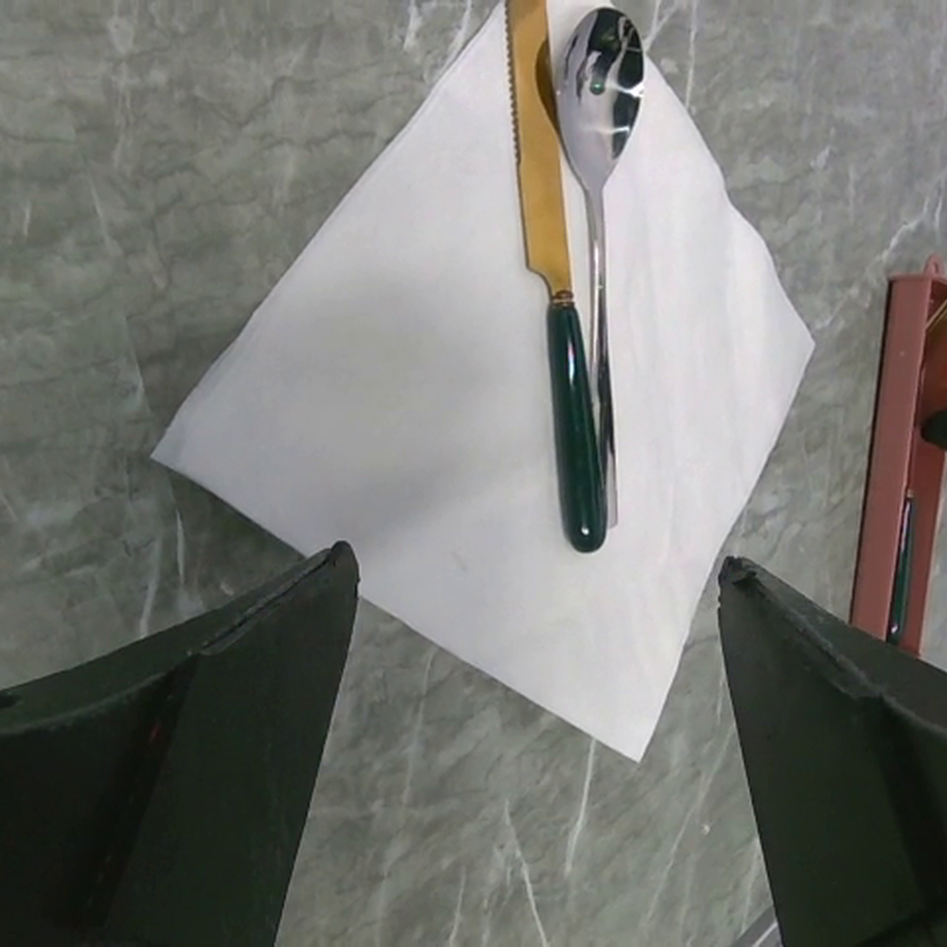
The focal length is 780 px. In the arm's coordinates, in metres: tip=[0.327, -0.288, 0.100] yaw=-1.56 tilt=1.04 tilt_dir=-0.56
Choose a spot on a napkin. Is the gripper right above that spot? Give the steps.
Napkin: pixel (373, 413)
Going straight down, the gripper lands at: (335, 524)
Error right in the image ~ 0.011 m
Error up in the image ~ 0.031 m
Image right, in the arm's axes = (cos(yaw), sin(yaw)) = (cos(-1.56), sin(-1.56)) = (0.011, -1.000)
Image up, in the arm's axes = (-sin(yaw), cos(yaw)) = (1.000, 0.011)
Move = error right * image right + error up * image up = 0.011 * (0.011, -1.000) + 0.031 * (1.000, 0.011) = (0.031, -0.011) m
Goal = tip + move = (0.327, -0.288) + (0.031, -0.011) = (0.358, -0.299) m
Distance to move = sqrt(0.031**2 + (-0.011)**2) = 0.033 m
Lined up (within 0.02 m)? 0.033 >= 0.02, so no
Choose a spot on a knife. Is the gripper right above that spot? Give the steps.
Knife: pixel (549, 257)
Going straight down, the gripper lands at: (335, 524)
Error right in the image ~ 0.069 m
Error up in the image ~ 0.081 m
Image right, in the arm's axes = (cos(yaw), sin(yaw)) = (cos(-1.56), sin(-1.56)) = (0.011, -1.000)
Image up, in the arm's axes = (-sin(yaw), cos(yaw)) = (1.000, 0.011)
Move = error right * image right + error up * image up = 0.069 * (0.011, -1.000) + 0.081 * (1.000, 0.011) = (0.082, -0.068) m
Goal = tip + move = (0.327, -0.288) + (0.082, -0.068) = (0.409, -0.356) m
Distance to move = sqrt(0.082**2 + (-0.068)**2) = 0.107 m
Lined up (within 0.02 m)? 0.107 >= 0.02, so no
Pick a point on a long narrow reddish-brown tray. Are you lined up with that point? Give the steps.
Long narrow reddish-brown tray: pixel (926, 300)
Going straight down, the gripper lands at: (335, 524)
Error right in the image ~ 0.301 m
Error up in the image ~ 0.093 m
Image right, in the arm's axes = (cos(yaw), sin(yaw)) = (cos(-1.56), sin(-1.56)) = (0.011, -1.000)
Image up, in the arm's axes = (-sin(yaw), cos(yaw)) = (1.000, 0.011)
Move = error right * image right + error up * image up = 0.301 * (0.011, -1.000) + 0.093 * (1.000, 0.011) = (0.096, -0.300) m
Goal = tip + move = (0.327, -0.288) + (0.096, -0.300) = (0.423, -0.588) m
Distance to move = sqrt(0.096**2 + (-0.300)**2) = 0.315 m
Lined up (within 0.02 m)? 0.315 >= 0.02, so no
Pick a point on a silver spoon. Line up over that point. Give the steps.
Silver spoon: pixel (600, 70)
Going straight down, the gripper lands at: (335, 524)
Error right in the image ~ 0.076 m
Error up in the image ~ 0.137 m
Image right, in the arm's axes = (cos(yaw), sin(yaw)) = (cos(-1.56), sin(-1.56)) = (0.011, -1.000)
Image up, in the arm's axes = (-sin(yaw), cos(yaw)) = (1.000, 0.011)
Move = error right * image right + error up * image up = 0.076 * (0.011, -1.000) + 0.137 * (1.000, 0.011) = (0.138, -0.074) m
Goal = tip + move = (0.327, -0.288) + (0.138, -0.074) = (0.465, -0.362) m
Distance to move = sqrt(0.138**2 + (-0.074)**2) = 0.157 m
Already lined up (within 0.02 m)? 0.157 >= 0.02, so no
